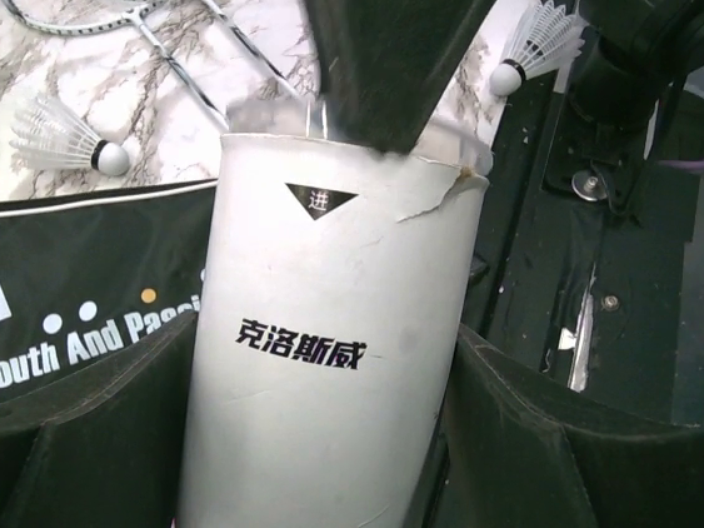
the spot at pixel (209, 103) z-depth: 43.8 cm.
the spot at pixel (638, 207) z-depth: 37.8 cm.
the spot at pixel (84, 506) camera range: 7.9 cm.
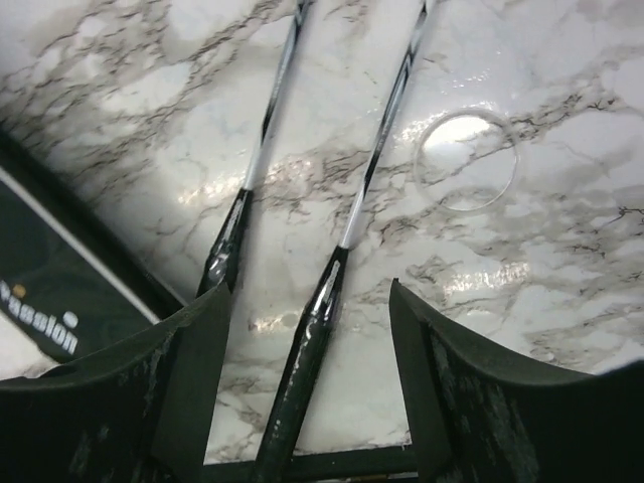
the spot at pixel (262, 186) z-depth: 27.6 cm.
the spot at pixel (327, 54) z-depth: 25.6 cm.
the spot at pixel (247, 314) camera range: 29.2 cm.
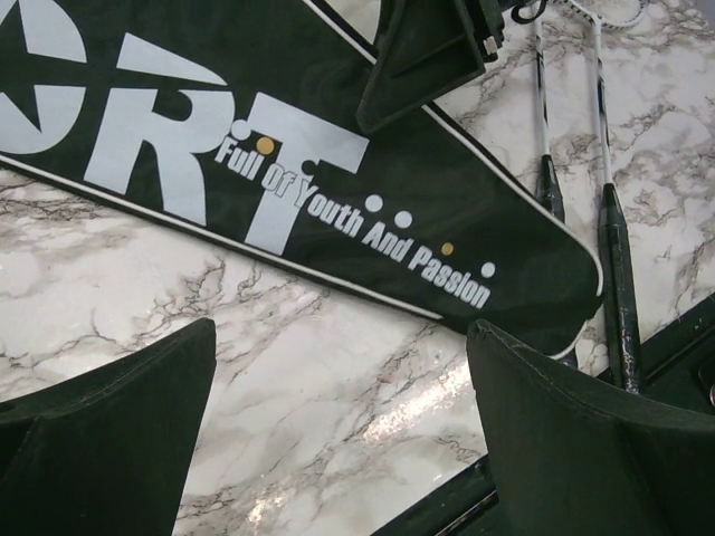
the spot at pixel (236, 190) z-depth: 31.6 cm.
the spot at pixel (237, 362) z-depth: 31.2 cm.
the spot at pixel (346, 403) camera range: 32.8 cm.
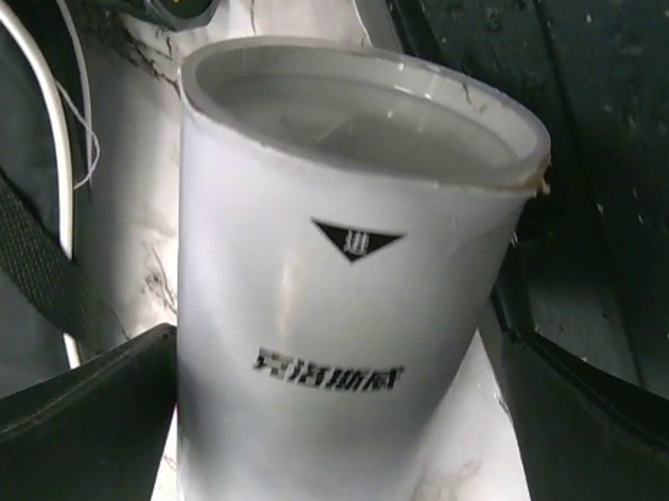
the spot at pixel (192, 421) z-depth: 12.0 cm.
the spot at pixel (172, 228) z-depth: 19.3 cm.
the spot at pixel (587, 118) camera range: 12.1 cm.
